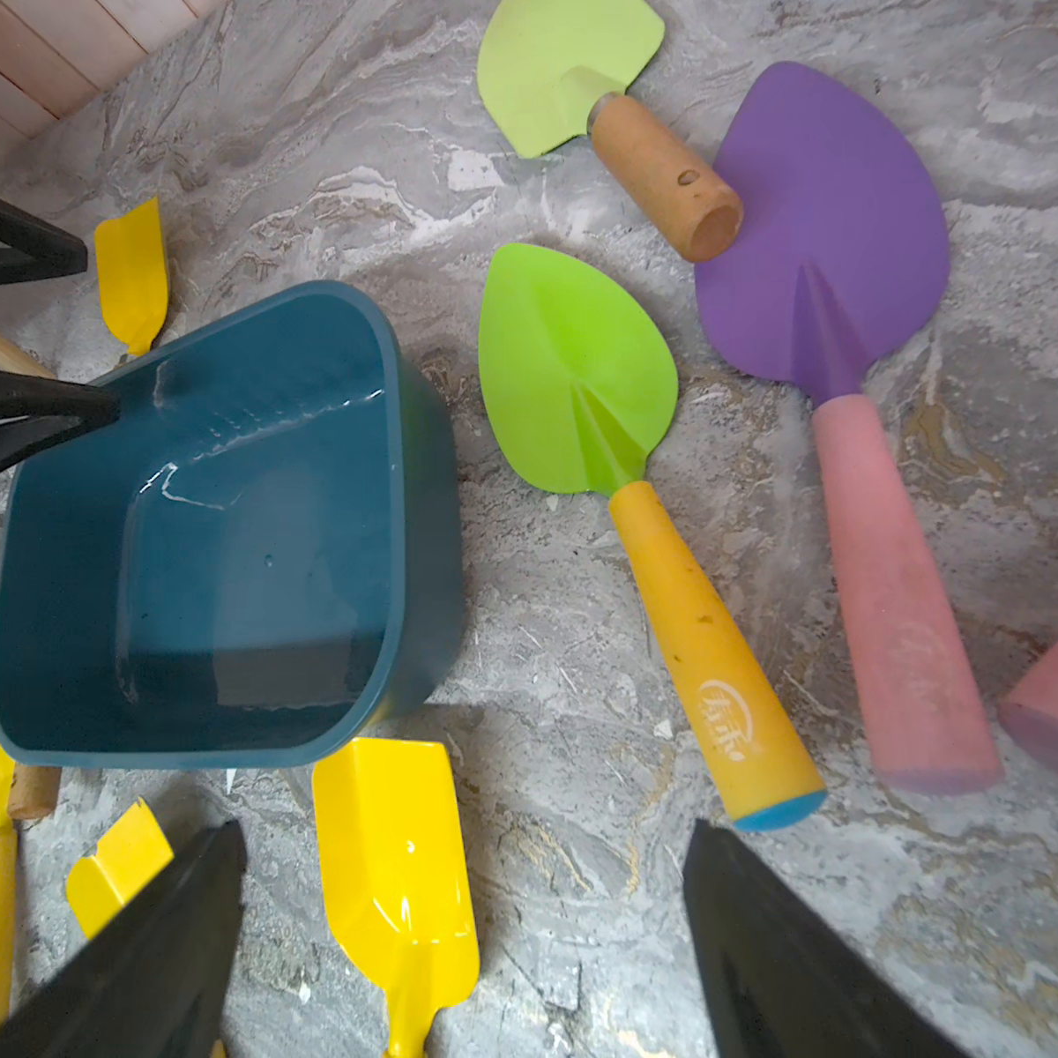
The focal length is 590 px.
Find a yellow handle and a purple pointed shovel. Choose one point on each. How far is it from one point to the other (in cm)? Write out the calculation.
Yellow handle: at (763, 769), depth ≈ 15.6 cm
Purple pointed shovel: at (829, 280), depth ≈ 19.7 cm
Gap across the image ≈ 14.2 cm
Depth gap = 19.7 − 15.6 = 4.1 cm
Total distance = √(gap across the image² + depth gap²) = √(14.2² + 4.1²) = 14.8 cm
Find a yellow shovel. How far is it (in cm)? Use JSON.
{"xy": [393, 861], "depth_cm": 23.3}
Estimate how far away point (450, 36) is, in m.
0.314
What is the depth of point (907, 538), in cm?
16.0
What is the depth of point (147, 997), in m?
0.069
